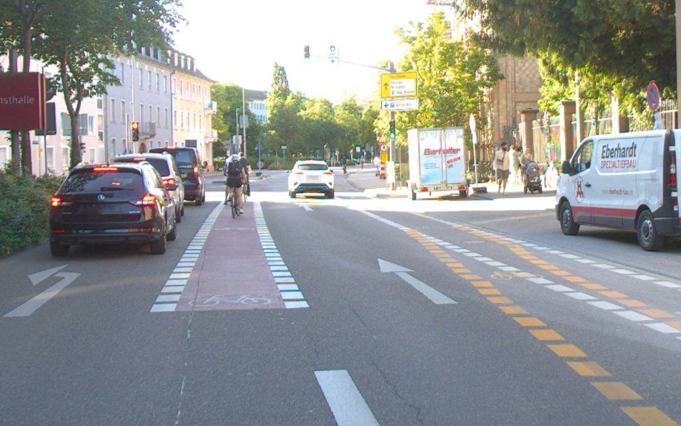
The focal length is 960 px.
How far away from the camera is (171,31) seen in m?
31.7

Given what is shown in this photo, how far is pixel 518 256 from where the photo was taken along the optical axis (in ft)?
50.3

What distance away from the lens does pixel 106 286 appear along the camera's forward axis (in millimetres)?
12230

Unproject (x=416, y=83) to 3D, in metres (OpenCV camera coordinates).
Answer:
(3.41, -5.53, 43.05)

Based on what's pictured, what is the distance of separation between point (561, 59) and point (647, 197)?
12.0 metres

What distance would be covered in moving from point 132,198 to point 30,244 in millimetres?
2965

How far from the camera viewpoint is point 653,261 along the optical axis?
14.1 meters

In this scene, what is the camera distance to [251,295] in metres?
11.4

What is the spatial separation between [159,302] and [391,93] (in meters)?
33.8

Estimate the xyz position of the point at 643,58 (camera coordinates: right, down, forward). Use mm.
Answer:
(8763, -4234, 27130)

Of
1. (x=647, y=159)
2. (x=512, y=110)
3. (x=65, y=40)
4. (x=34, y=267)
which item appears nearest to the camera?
(x=34, y=267)

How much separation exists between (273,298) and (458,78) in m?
36.0

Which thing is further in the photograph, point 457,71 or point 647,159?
point 457,71

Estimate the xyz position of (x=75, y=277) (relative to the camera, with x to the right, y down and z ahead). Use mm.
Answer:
(-3522, 804, 13278)

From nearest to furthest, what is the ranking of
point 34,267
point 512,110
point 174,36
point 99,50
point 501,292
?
point 501,292 < point 34,267 < point 174,36 < point 99,50 < point 512,110

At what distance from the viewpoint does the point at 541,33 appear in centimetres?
2597

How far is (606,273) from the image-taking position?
1298 cm

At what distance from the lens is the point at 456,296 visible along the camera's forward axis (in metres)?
11.0

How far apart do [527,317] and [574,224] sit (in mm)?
9918

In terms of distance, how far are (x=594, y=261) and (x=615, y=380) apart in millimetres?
7975

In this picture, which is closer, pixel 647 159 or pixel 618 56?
pixel 647 159

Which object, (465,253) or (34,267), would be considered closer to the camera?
(34,267)

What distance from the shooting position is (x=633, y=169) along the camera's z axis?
16295 millimetres
